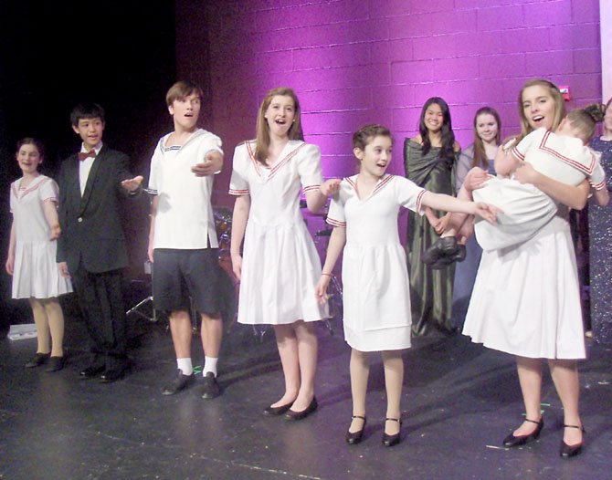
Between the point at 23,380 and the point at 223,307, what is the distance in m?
1.19

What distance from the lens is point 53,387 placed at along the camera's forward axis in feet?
12.7

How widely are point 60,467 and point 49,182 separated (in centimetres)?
194

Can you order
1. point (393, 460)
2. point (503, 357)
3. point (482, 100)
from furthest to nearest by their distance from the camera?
1. point (482, 100)
2. point (503, 357)
3. point (393, 460)

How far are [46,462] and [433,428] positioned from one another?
1.50 m

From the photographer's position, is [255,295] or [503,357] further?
[503,357]

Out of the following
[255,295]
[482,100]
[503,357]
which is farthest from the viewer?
[482,100]

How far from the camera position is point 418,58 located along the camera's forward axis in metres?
5.51

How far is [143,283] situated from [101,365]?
8.46 ft

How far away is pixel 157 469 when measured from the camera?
9.09ft

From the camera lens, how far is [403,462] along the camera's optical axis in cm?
273

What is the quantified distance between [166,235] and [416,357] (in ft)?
5.05

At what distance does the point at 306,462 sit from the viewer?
278 cm

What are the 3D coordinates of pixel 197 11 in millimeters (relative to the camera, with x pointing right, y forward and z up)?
(-878, 6234, 1856)

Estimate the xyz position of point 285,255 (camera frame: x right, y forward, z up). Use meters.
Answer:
(-0.09, 3.23, -0.07)

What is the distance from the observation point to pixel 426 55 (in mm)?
5473

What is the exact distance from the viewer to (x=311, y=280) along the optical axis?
3252 millimetres

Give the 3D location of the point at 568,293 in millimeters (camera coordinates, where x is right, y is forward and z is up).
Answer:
(927, 2713, -189)

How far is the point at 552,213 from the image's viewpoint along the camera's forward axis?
270 cm

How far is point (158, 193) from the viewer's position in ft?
11.9

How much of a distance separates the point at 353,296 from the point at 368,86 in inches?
123

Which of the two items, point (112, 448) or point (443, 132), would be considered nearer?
point (112, 448)

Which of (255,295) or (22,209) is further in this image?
(22,209)
